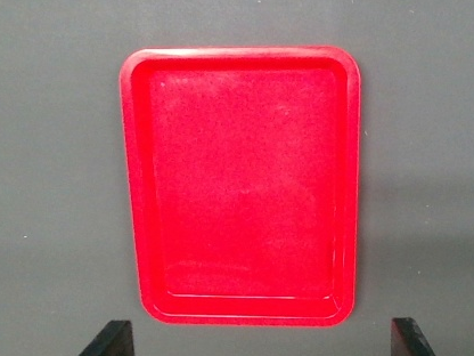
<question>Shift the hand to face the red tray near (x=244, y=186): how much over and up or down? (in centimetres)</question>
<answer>Left 4.8cm, up 2.2cm</answer>
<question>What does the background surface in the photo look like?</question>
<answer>It is a plain, dark grey surface with a few tiny light specks.</answer>
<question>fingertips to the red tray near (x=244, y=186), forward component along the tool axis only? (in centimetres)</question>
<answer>37.5cm</answer>
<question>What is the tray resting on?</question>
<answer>The tray is resting on a flat grey surface.</answer>
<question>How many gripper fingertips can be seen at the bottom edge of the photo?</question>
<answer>Two</answer>
